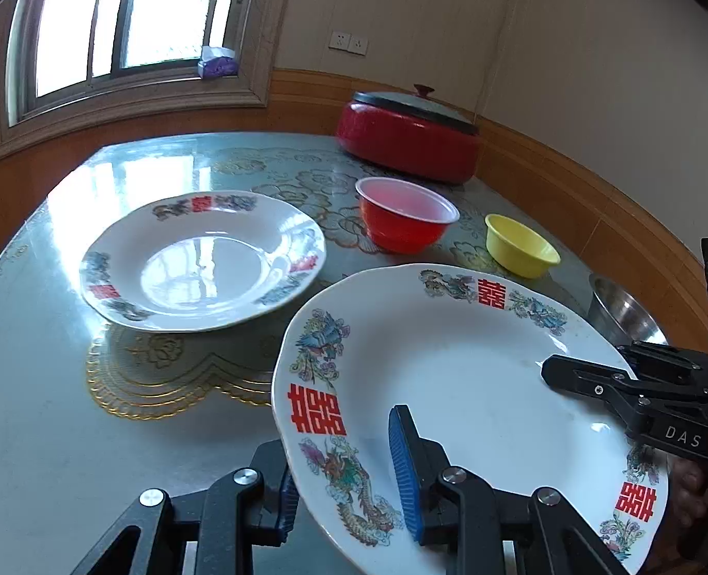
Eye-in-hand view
### Which is closer to where the photo was taken from, the white plate at column 465, row 385 or the red bowl at column 405, row 219?
the white plate

### If you measured straight from the red bowl at column 405, row 219 to point column 178, row 388 with a ruler, what would you get? I need it in centimeters. A rough figure will do.
24 centimetres

### please estimate depth for the red lidded pot at column 411, row 136
I need it in centimeters. A rough figure will do.
56 centimetres

### I want the one farther from the camera, point column 124, row 487 or the steel bowl at column 618, row 309.
the steel bowl at column 618, row 309

### Range to point column 326, row 81? I need it in centimeters. A rough figure will do.
120 centimetres

### Could you estimate how far the yellow bowl at column 521, row 253 is from the camera? I need it in centimeters. A rough figure will do.
34 centimetres

### If you measured from the camera, would point column 556, row 166 or point column 174, row 358 be closer?
point column 174, row 358

